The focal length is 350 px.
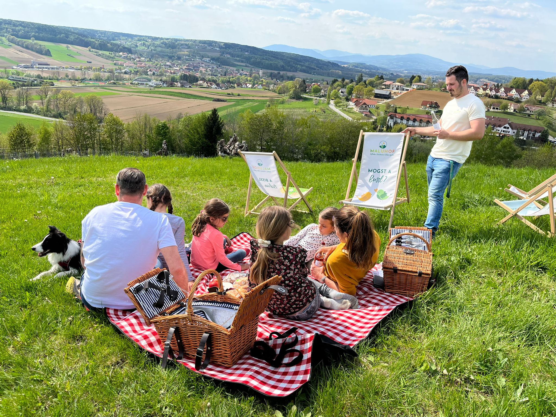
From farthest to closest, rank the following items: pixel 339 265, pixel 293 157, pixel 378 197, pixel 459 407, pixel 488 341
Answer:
pixel 293 157, pixel 378 197, pixel 339 265, pixel 488 341, pixel 459 407

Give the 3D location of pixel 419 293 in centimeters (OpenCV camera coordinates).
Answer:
(139, 84, 350)

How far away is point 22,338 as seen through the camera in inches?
108

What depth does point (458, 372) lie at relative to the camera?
2.47 meters

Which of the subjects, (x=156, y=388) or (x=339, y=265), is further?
(x=339, y=265)

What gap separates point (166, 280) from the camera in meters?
2.80

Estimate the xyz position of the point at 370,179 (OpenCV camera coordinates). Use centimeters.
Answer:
(146, -45, 560)

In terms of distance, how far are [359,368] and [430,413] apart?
52 centimetres

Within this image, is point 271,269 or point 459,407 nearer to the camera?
point 459,407

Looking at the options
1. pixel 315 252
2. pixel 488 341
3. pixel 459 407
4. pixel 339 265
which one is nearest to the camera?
pixel 459 407

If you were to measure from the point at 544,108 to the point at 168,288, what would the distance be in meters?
45.7

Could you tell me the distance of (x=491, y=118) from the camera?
33656 mm

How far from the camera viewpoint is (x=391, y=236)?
4121 mm

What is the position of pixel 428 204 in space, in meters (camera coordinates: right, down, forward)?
(2.32, -0.06, 5.46)

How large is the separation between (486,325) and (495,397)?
0.80 metres

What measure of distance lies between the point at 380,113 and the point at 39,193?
52.2m

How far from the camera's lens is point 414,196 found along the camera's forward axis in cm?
702

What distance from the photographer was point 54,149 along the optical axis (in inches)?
2066

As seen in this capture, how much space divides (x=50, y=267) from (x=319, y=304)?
3.01m

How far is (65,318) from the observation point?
305 centimetres

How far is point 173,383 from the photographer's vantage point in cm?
236

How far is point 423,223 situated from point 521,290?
2.19 meters
